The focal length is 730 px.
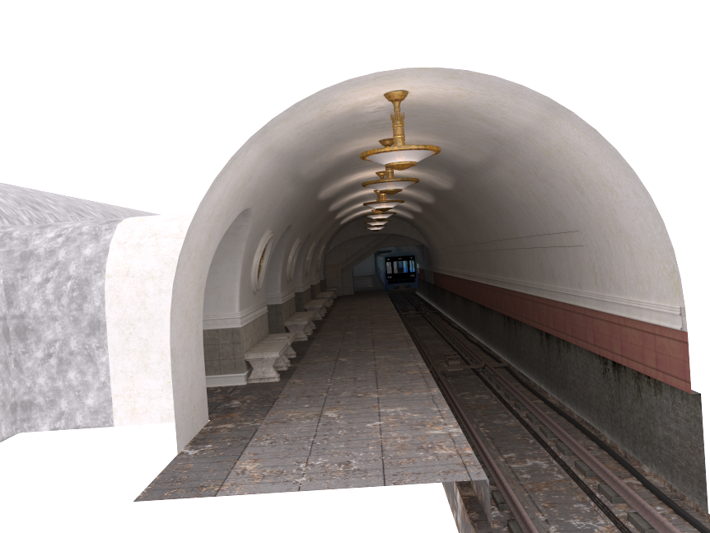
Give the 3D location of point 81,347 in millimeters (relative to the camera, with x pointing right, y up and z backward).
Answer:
(-3623, -1071, -9645)

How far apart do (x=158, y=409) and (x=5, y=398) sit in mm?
1941

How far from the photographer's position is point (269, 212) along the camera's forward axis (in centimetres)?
1286

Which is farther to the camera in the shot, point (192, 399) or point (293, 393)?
point (293, 393)

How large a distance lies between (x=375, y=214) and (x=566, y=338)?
10063mm

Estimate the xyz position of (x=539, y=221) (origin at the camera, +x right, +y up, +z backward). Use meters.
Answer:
(3.26, 0.80, -12.93)

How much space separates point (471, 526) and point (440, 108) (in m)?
5.59

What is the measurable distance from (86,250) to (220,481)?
4509 millimetres

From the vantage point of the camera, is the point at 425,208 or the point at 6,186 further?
the point at 425,208

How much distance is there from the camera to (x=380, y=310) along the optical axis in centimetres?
2636

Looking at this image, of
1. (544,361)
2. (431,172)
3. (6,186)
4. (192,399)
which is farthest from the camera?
(431,172)

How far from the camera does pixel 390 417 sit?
9095mm

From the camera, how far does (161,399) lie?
31.6 feet

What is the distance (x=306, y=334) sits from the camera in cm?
1964

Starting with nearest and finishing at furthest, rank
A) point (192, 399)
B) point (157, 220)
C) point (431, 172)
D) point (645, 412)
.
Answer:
point (192, 399) → point (645, 412) → point (157, 220) → point (431, 172)

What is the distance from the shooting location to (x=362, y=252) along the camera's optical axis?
126 ft

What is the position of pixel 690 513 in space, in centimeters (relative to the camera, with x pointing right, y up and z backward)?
(365, -269, -797)

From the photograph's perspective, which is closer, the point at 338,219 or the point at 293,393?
the point at 293,393

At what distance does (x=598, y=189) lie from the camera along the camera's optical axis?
9239 mm

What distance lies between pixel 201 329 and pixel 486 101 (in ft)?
15.2

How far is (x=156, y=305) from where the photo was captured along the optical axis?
964cm

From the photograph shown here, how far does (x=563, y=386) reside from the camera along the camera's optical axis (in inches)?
535

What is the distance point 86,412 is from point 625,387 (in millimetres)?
7369
